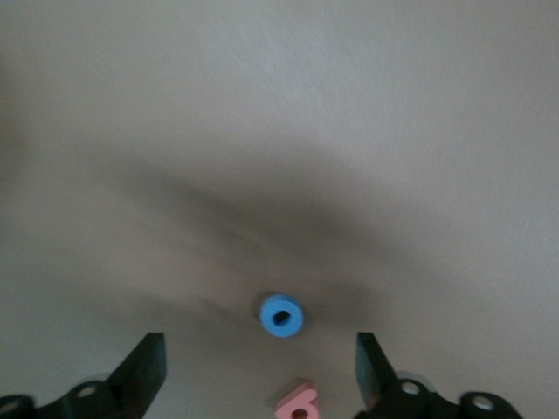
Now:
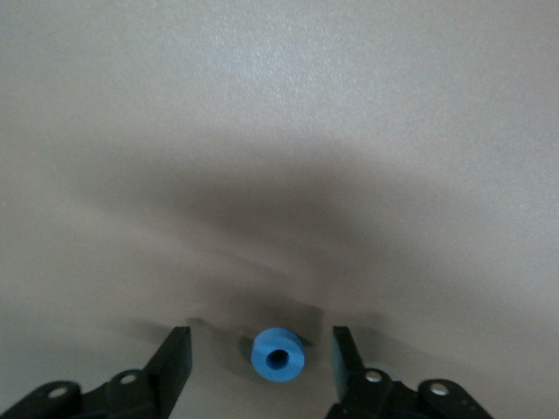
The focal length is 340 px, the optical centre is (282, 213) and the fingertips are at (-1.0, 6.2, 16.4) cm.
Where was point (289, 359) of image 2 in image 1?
[291, 318]
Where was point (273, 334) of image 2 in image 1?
[277, 299]
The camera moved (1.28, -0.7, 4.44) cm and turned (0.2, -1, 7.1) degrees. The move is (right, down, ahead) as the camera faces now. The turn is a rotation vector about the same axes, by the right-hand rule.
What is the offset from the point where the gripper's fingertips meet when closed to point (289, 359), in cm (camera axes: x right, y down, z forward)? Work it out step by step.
Match in image 1: (291, 318)
Lens distortion: small
Without the rotation = (291, 318) rotated by (-0.2, 1, -7.1) degrees = (310, 317)
Shift in y = 317 - 359 = -42 px
Pixels from centre = 317 - 213 = 104 px
Depth = (focal length · move down - pixels from centre · move ahead) / shift = (340 · (-0.7) - 104 · 4.44) / (-42) = (-238 - 461.76) / (-42) = -699.76 / (-42) = 16.7 cm
Right of the camera = (x - centre x) · depth / focal length = (289 - 282) · 16.7 / 340 = 0.3 cm
Down from the camera = (y - centre y) · depth / focal length = (359 - 213) · 16.7 / 340 = 7.2 cm
From the fingertips = (right, down, depth) - fingertips = (0.3, 7.2, 16.7) - (-1.0, 6.2, 16.4) = (1.3, 1.0, 0.3) cm
Is that point where the fingertips would close? maybe
